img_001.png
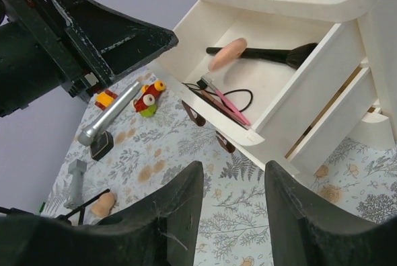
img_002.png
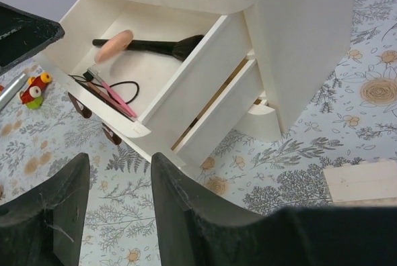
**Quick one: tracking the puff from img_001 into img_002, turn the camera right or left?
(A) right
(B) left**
(B)

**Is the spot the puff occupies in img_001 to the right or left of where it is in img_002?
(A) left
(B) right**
(B)

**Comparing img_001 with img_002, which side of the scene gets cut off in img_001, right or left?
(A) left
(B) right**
(B)

